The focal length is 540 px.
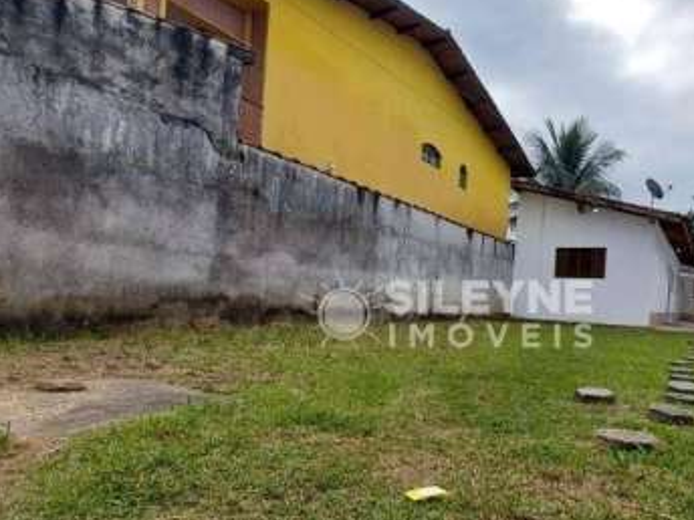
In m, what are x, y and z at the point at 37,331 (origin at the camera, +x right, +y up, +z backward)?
(-2.74, -0.69, -5.53)

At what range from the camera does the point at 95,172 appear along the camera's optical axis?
235 inches

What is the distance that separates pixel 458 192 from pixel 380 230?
5.29 m

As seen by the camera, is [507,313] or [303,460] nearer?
[303,460]

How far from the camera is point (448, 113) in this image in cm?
1394

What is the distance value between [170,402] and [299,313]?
14.6 feet

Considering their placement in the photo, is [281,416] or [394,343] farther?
[394,343]

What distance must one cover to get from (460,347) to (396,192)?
18.2 ft

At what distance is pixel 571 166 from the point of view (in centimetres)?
2016

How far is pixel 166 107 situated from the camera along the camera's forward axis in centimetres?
650

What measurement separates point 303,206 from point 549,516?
262 inches

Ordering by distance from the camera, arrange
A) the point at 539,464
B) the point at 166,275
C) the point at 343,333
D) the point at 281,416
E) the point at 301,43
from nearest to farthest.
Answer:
the point at 539,464, the point at 281,416, the point at 166,275, the point at 343,333, the point at 301,43

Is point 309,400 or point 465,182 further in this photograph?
point 465,182

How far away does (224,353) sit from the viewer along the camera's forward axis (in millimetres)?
5380

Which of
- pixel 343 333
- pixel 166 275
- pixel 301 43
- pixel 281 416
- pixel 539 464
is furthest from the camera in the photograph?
pixel 301 43

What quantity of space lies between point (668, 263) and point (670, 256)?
0.53m

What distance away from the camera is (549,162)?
20624 mm

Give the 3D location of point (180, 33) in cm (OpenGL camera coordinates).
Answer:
(-172, 244, -663)

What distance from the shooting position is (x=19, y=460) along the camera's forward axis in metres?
2.42

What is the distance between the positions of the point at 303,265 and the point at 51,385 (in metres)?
4.44

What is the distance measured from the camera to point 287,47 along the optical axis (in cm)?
959

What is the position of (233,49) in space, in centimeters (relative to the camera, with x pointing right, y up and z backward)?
(-124, 244, -701)

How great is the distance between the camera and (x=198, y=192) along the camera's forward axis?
6.74m
